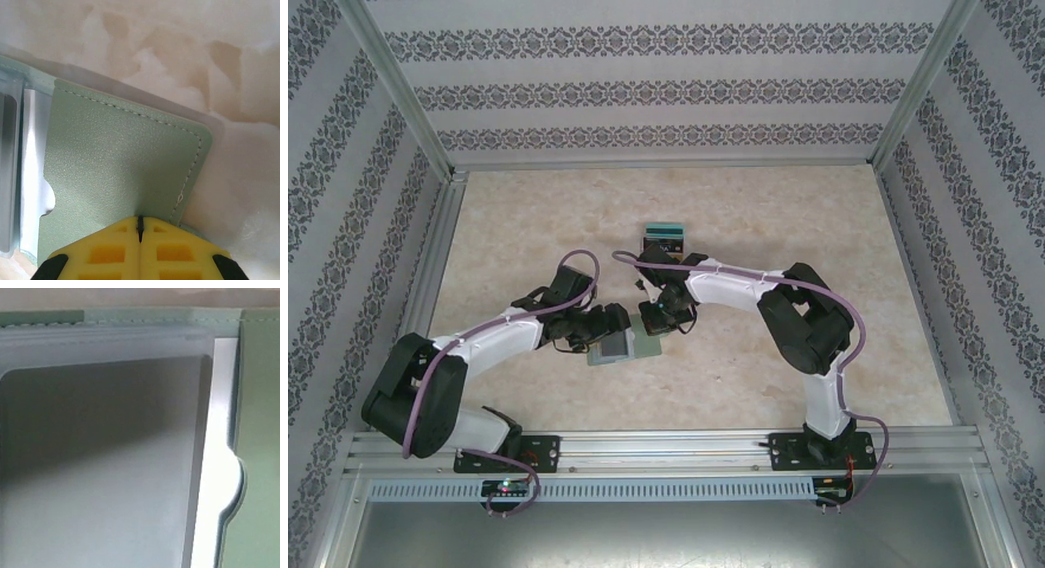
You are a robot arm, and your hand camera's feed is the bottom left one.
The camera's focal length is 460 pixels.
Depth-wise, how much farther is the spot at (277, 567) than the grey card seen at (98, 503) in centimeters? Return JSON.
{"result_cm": 6.9}
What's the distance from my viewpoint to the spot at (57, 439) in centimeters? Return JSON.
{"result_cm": 9.1}
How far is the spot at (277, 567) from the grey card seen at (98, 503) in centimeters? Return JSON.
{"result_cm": 9.8}
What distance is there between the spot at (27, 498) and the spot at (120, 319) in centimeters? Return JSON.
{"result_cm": 4.6}
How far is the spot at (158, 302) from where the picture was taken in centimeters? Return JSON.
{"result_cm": 11.2}
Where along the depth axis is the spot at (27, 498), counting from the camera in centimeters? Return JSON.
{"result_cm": 9.2}
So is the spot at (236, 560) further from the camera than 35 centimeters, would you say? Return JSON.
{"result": false}
